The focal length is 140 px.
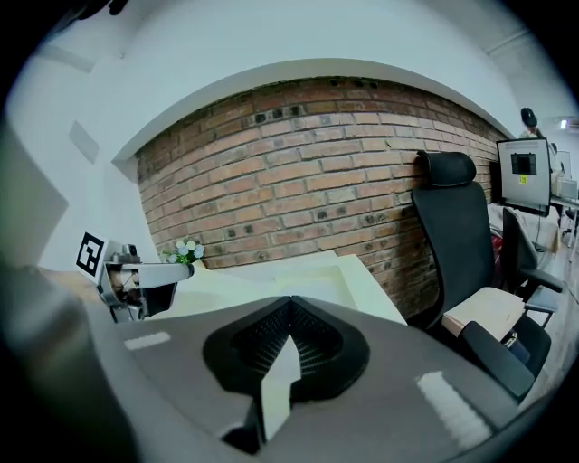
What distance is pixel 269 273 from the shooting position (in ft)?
1.544

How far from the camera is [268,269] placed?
0.506 meters

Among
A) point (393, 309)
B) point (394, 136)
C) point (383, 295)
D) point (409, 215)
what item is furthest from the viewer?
point (409, 215)

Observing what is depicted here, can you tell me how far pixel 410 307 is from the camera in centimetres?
61.9

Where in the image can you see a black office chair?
(458, 235)

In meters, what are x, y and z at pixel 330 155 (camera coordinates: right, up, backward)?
(0.143, 0.273, -0.454)

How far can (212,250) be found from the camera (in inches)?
21.75

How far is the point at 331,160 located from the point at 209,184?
0.482 meters

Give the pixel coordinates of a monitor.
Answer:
(525, 172)

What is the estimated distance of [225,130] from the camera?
0.437 metres

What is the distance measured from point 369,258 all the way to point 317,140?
1.713 feet

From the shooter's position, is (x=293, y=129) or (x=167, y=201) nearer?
(x=293, y=129)

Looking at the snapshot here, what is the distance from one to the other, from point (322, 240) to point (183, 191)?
2.069 ft

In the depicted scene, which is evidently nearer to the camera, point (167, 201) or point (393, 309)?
point (393, 309)

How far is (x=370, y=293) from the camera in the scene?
0.205 metres

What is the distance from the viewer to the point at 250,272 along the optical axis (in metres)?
0.504

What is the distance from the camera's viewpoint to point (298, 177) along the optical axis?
1.574 feet

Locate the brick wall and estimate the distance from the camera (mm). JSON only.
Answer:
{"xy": [317, 172], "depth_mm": 470}

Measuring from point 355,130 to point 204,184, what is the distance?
2.089ft

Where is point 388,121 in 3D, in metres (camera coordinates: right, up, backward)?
(0.402, 0.448, -0.407)
